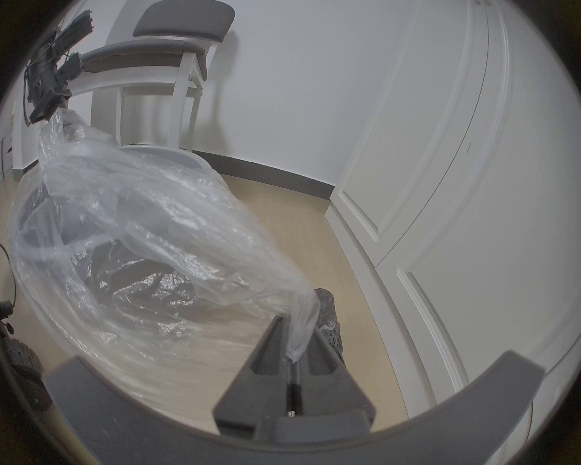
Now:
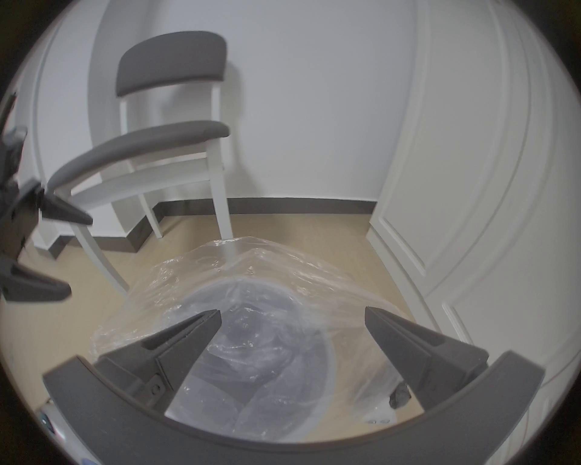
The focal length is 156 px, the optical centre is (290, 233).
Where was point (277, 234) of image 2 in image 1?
[233, 191]
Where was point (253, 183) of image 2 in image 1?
[224, 141]
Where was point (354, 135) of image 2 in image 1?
[329, 117]
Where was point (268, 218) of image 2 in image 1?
[230, 179]
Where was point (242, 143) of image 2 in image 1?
[223, 101]
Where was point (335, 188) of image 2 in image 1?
[302, 165]
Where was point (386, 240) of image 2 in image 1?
[342, 213]
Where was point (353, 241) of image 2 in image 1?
[310, 215]
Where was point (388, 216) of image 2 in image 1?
[347, 188]
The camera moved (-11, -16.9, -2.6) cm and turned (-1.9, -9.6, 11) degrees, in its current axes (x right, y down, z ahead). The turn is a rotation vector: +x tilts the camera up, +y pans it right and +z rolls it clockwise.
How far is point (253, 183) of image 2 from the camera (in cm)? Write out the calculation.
Match in image 1: (224, 141)
Lens distortion: too large to triangulate
Estimated depth: about 71.4 cm
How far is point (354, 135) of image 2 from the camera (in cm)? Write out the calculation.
Match in image 1: (329, 117)
Lens distortion: too large to triangulate
Estimated depth: about 60.7 cm
